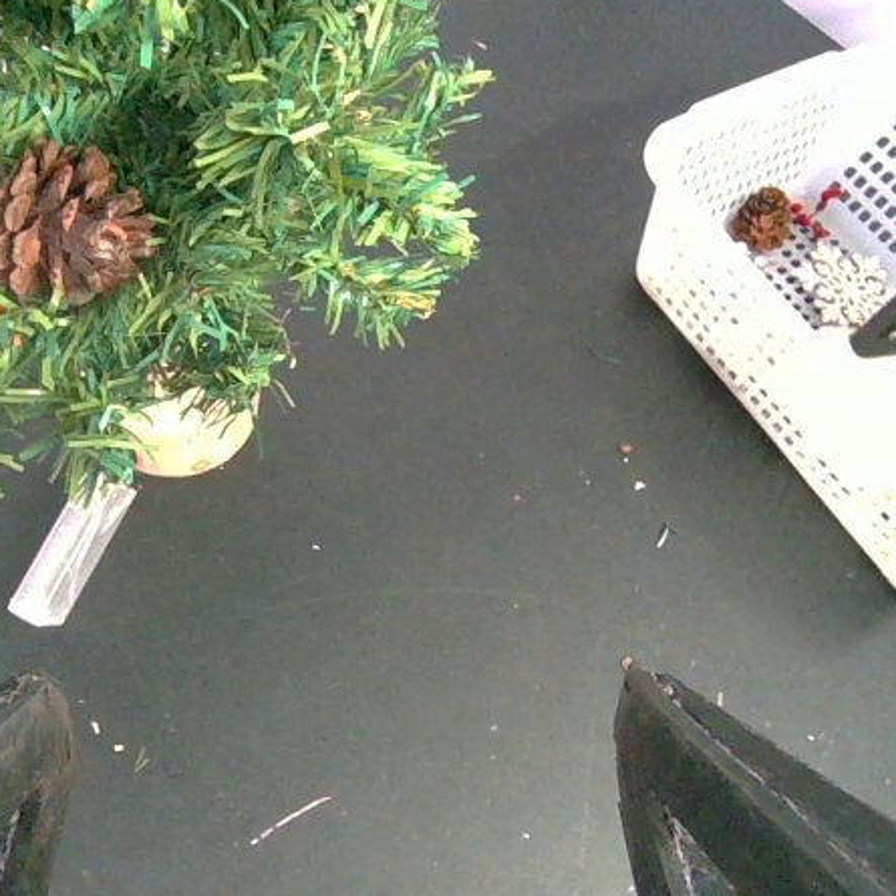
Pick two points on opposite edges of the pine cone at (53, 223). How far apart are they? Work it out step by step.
Physical size ~ 3.7 cm
Edges: (8, 178), (117, 287)
Size in pixels = sqrt((117 - 8)**2 + (287 - 178)**2) = 154 px
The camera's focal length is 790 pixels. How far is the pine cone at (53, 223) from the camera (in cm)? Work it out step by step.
Depth = focal length * physical size / size in pixels = 790 * 3.7 / 154 = 19.0 cm
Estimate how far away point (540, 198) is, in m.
0.565
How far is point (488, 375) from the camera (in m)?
0.493
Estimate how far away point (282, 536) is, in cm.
42.8
